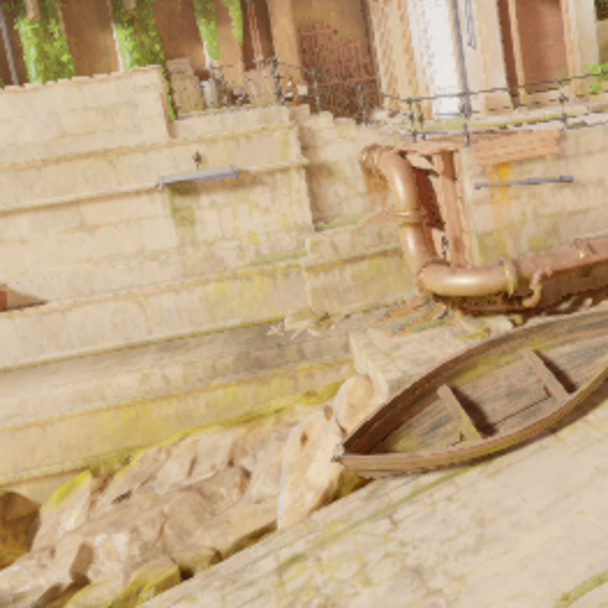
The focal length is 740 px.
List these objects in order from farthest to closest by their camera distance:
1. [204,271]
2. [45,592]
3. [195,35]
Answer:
[195,35] > [204,271] > [45,592]

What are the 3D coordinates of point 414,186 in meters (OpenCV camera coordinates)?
(2.23, -2.35, 14.27)

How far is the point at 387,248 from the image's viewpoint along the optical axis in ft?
51.8

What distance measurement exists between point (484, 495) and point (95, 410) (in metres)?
7.77

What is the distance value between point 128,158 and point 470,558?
1054 centimetres

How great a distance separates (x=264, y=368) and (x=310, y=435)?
2092mm

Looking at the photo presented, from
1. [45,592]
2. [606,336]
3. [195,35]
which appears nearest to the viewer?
[606,336]

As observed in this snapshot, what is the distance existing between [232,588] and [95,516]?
4338mm

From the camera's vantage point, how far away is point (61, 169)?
16045 millimetres

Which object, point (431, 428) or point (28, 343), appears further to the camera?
point (28, 343)

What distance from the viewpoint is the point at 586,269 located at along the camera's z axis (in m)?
12.8

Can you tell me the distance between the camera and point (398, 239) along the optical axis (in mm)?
16006

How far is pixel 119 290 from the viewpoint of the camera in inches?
651

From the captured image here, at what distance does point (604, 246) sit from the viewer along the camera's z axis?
42.3 feet

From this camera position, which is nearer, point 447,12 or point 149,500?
point 149,500

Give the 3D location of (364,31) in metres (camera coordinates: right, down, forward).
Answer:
(1.94, -8.73, 22.60)

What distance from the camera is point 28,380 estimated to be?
16.0 m

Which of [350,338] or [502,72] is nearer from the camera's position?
[350,338]

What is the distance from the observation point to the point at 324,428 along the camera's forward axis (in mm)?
13415

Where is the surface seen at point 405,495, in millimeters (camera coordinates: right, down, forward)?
(1591, 2749, 11372)

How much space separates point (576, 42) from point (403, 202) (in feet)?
26.7

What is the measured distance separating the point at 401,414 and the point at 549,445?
235 centimetres

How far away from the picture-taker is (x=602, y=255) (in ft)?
41.3
